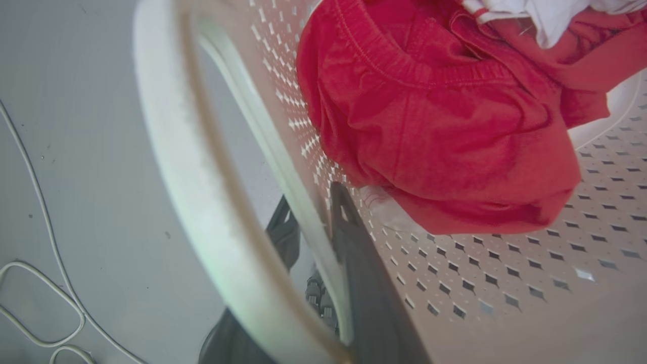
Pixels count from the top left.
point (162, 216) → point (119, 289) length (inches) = 8
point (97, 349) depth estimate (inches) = 19
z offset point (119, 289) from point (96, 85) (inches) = 3
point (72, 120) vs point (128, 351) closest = point (72, 120)
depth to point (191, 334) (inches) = 19
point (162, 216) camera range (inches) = 18
